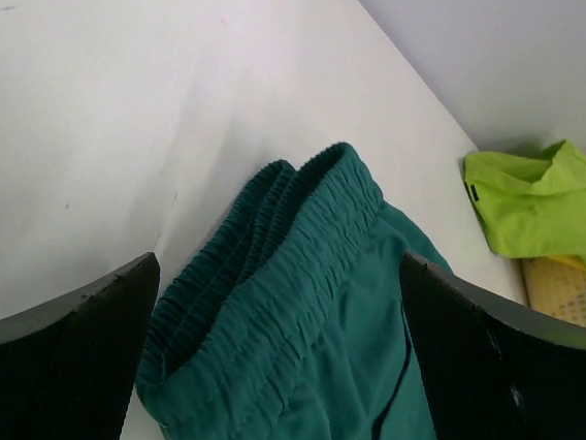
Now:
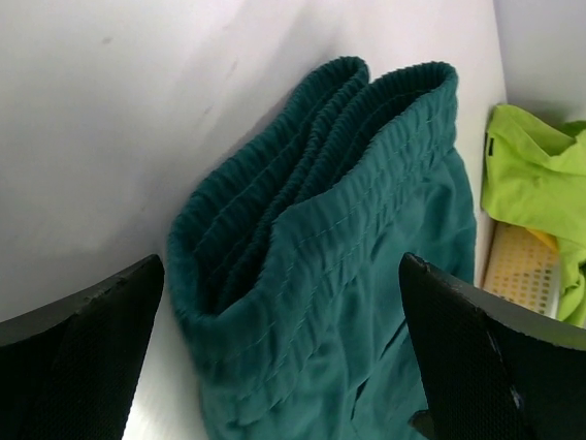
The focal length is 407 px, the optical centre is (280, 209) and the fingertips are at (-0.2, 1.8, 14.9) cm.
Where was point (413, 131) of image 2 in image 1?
[332, 201]
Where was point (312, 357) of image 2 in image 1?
[283, 415]
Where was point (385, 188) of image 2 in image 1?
[323, 253]
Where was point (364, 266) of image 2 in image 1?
[328, 325]
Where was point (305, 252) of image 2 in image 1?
[257, 323]
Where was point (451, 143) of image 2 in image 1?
[379, 200]
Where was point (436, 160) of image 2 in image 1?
[370, 218]
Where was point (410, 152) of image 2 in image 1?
[337, 218]
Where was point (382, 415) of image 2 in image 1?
out of view
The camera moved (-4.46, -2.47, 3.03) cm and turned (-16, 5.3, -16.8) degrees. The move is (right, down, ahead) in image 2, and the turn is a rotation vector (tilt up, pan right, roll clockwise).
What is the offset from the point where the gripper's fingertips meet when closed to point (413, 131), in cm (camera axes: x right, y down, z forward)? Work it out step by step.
Same point in image 1: (332, 201)
Lens distortion: small
Without the rotation = (332, 201) rotated by (16, -5.3, 16.8) degrees = (313, 96)
Disparity in x = 313 - 413 = -100 px
Pixels from centre = 313 - 280 = 33 px
Depth = (focal length × move right - pixels from centre × move ahead) / disparity = (407 × (-4.46) - 33 × 3.03) / (-100) = (-1815.22 - 99.99) / (-100) = -1915.21 / (-100) = 19.2 cm
Right of the camera = (x - centre x) × depth / focal length = (413 - 280) × 19.2 / 407 = 6.3 cm
Down from the camera = (y - centre y) × depth / focal length = (131 - 209) × 19.2 / 407 = -3.7 cm
From the fingertips = (right, down, depth) - fingertips = (6.3, -3.7, 19.2) - (-0.2, 1.8, 14.9) = (6.5, -5.5, 4.3) cm
Between the fingers? no
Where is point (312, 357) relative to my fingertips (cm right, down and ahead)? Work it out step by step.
Same point in image 1: (283, 415)
Lens distortion: small
Without the rotation = (283, 415) rotated by (16, -5.3, 16.8) degrees = (208, 277)
Disparity in x = 208 - 312 = -104 px
Pixels from centre = 208 - 280 = -72 px
Depth = (focal length × move right - pixels from centre × move ahead) / disparity = (407 × (-4.46) - (-72) × 3.03) / (-104) = (-1815.22 - (-218.16)) / (-104) = -1597.06 / (-104) = 15.4 cm
Right of the camera = (x - centre x) × depth / focal length = (312 - 280) × 15.4 / 407 = 1.2 cm
Down from the camera = (y - centre y) × depth / focal length = (357 - 209) × 15.4 / 407 = 5.6 cm
From the fingertips = (right, down, depth) - fingertips = (1.2, 5.6, 15.4) - (-0.2, 1.8, 14.9) = (1.4, 3.8, 0.5) cm
Between the fingers? no
